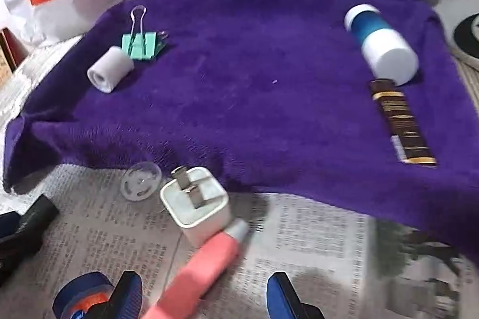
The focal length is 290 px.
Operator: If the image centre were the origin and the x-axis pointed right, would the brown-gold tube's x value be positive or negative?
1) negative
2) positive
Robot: 2
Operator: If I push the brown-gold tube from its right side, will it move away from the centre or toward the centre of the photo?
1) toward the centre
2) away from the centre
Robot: 1
